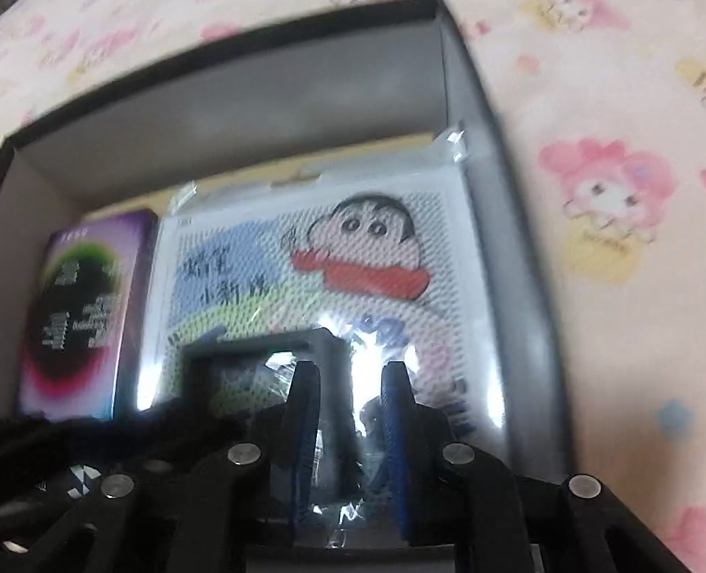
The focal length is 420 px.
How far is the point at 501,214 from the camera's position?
14.1 centimetres

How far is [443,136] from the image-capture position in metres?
0.215

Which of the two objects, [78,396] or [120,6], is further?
[120,6]

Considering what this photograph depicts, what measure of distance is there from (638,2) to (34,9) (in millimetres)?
988

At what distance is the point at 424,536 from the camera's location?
68 millimetres

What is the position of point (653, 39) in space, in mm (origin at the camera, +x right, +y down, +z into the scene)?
(238, -190, 226)

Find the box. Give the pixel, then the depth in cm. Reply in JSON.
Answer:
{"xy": [463, 70], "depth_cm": 15.4}

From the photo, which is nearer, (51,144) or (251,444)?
(251,444)

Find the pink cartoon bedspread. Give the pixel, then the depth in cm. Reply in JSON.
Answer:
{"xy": [660, 105], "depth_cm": 20.8}

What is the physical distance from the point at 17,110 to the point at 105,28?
16.2cm

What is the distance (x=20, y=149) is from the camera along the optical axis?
216 mm

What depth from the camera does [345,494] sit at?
14.7 centimetres

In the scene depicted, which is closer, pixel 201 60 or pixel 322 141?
pixel 201 60

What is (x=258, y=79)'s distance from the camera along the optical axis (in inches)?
7.95

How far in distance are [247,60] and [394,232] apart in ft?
0.384

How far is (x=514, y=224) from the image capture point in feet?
0.406

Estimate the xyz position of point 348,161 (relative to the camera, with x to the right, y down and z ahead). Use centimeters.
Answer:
(-0.2, -6.8, 22.5)

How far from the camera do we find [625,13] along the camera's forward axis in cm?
24.1
